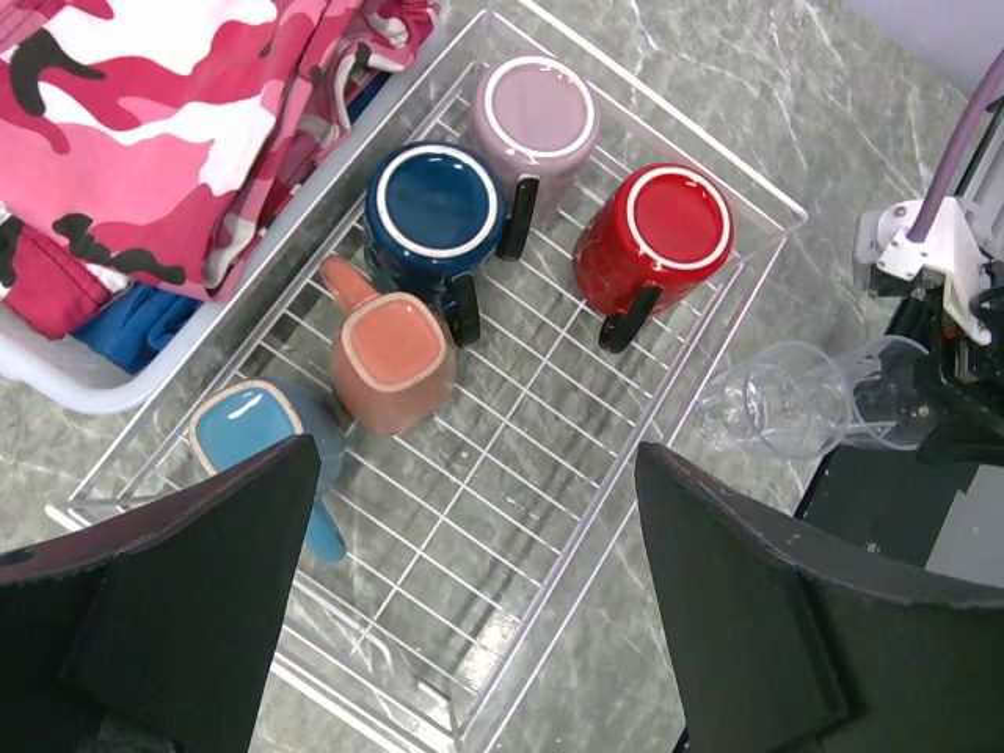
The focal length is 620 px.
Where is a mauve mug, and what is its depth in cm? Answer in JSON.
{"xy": [535, 116], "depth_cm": 37.9}
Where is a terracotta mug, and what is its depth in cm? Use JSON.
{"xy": [392, 353], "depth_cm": 32.1}
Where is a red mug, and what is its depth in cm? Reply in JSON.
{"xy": [661, 236], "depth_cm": 38.1}
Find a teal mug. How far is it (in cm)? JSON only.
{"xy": [248, 416], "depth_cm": 30.3}
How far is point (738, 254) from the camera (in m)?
0.49
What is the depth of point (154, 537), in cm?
8.5
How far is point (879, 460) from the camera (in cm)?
52.4
